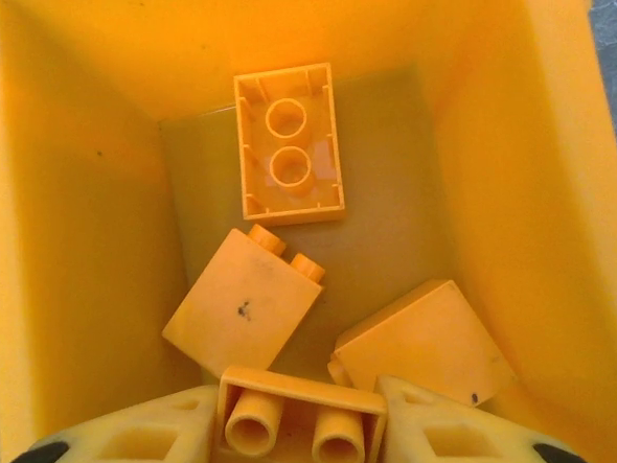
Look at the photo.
The orange-yellow bin at pixel column 78, row 83 sits 10 cm from the gripper's fingertips.
Aiming the tool tip at the orange lego at pixel column 288, row 140 without moving forward requires 0 cm to the left and 5 cm up.
Counting only the direction the gripper points, the orange lego at pixel column 288, row 140 is ahead of the jaw tips by 7 cm.
